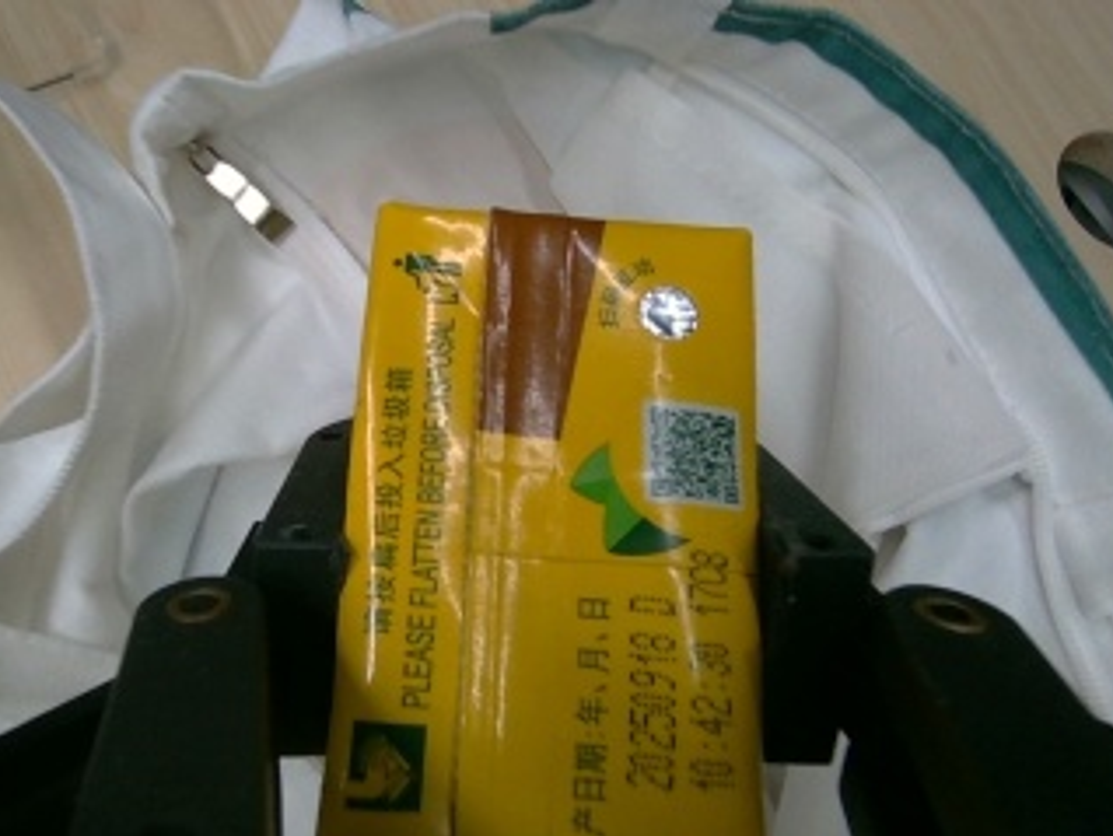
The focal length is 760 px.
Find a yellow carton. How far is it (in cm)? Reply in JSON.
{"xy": [547, 708], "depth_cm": 7.1}
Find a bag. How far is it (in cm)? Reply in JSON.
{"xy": [964, 414], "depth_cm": 16.7}
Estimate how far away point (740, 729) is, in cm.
7.1
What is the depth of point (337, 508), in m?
0.080
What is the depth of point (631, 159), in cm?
20.3
